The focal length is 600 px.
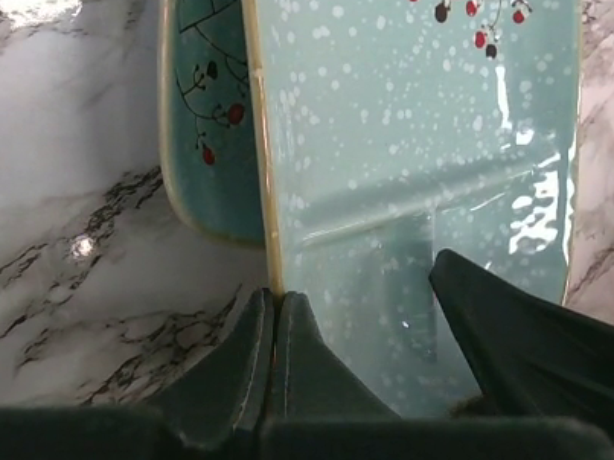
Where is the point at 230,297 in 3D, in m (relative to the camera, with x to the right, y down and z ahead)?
(-0.026, 0.023, 0.207)

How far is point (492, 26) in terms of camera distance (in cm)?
19.8

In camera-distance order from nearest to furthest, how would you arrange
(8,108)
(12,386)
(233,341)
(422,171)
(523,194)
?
(233,341) → (8,108) → (12,386) → (422,171) → (523,194)

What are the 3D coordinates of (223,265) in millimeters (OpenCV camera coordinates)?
(-28, 12, 201)

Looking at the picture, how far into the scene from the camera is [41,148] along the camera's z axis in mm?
155

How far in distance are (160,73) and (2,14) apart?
0.039 m

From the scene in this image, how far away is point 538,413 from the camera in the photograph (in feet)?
0.502

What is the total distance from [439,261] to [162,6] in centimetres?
10.8

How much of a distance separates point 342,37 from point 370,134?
2.9 centimetres

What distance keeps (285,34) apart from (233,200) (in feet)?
0.158

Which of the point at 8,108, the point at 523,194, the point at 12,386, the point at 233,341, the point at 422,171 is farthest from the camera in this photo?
the point at 523,194

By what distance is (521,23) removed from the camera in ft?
0.663

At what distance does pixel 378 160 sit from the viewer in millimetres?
182

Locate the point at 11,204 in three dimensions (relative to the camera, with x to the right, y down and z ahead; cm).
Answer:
(-7.7, -0.7, 15.5)

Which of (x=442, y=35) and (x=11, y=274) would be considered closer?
(x=11, y=274)

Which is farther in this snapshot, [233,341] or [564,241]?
[564,241]

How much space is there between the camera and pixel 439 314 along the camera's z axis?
0.201 metres

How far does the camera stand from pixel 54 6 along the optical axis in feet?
0.482

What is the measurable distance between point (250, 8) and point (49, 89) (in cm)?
5.8

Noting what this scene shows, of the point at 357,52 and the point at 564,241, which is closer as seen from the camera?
the point at 357,52

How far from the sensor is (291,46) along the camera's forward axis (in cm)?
15.9

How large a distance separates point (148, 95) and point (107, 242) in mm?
44

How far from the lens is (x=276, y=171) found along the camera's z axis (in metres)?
0.143
